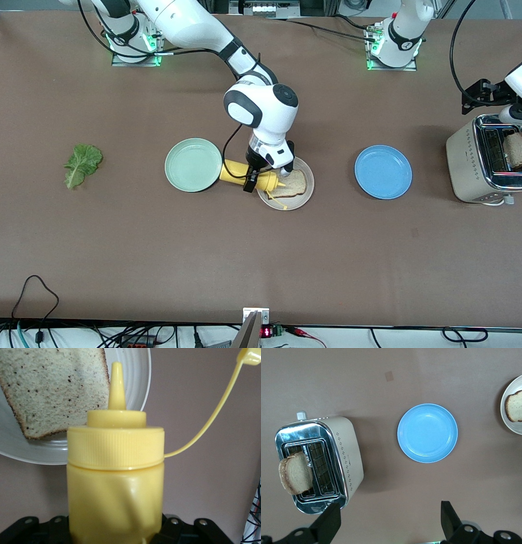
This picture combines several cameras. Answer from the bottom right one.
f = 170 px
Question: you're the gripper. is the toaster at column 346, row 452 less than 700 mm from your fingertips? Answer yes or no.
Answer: yes

